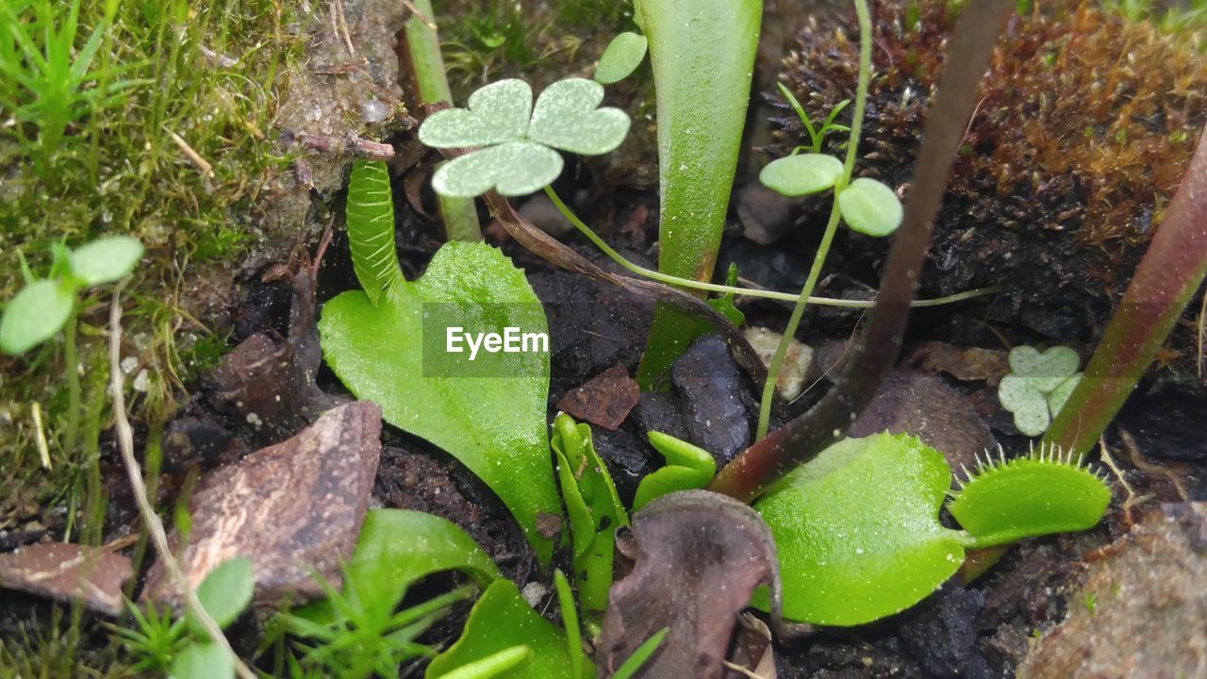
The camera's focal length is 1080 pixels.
In the real world, how long is the soil debris at (284, 507)? Give it in cm. -> Around 2.1 cm.
length the thin green stem at (736, 288) please
Give it in cm. -> Around 3.9 cm.
I'd like to know the width of the rounded green leaflet at (862, 531). Give it in cm. -> Around 1.5 cm.
